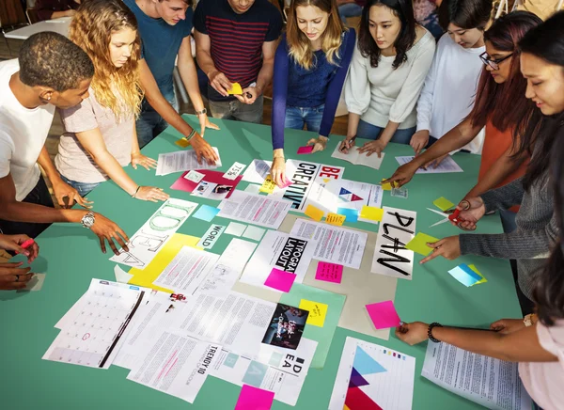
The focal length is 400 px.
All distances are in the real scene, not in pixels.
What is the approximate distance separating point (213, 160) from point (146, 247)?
595mm

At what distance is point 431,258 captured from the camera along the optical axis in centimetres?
134

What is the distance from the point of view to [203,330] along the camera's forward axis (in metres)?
1.11

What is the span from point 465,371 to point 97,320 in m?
1.01

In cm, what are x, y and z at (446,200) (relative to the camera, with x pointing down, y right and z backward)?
(-2, 67, -162)

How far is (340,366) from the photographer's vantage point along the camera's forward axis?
103 cm

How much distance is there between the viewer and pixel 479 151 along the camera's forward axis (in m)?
2.05

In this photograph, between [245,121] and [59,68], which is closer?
[59,68]

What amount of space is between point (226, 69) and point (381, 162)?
101 cm

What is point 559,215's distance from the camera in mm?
711

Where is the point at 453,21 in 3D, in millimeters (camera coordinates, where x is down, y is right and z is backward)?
(-783, 731, -1696)

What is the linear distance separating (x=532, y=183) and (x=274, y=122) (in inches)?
42.5

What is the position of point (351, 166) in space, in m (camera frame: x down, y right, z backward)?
(-0.18, 0.32, -1.84)

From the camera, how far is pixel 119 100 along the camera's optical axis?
1.65 m

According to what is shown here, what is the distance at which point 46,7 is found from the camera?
13.9 ft

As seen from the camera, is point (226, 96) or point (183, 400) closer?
point (183, 400)

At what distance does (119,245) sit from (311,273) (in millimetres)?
663

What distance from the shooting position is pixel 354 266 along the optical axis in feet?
4.33

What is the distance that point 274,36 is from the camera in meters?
2.13

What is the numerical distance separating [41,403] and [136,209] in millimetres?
746

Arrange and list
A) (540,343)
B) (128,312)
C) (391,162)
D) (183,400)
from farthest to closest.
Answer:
(391,162), (128,312), (183,400), (540,343)

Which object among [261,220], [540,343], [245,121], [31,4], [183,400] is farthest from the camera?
[31,4]

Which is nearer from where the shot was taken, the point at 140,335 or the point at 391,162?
the point at 140,335
